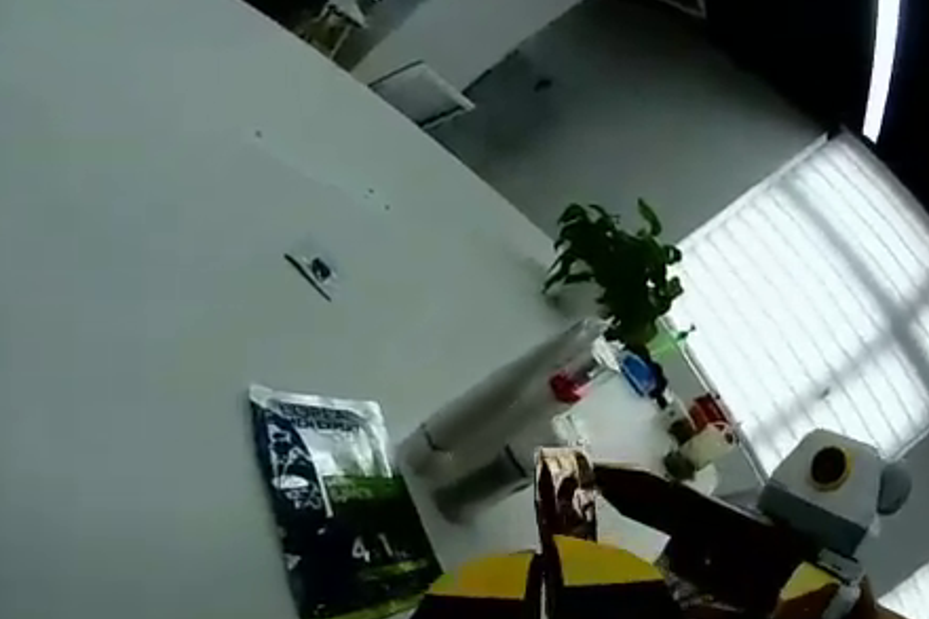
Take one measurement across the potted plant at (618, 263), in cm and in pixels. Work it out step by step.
Physical span ≈ 36.6 cm
Edge pixels: (560, 220), (672, 302)
Span in pixels = √((672 - 560)² + (302 - 220)²) = 139 px
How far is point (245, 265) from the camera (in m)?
0.308
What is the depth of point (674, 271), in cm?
260.9
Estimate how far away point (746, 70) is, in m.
2.516
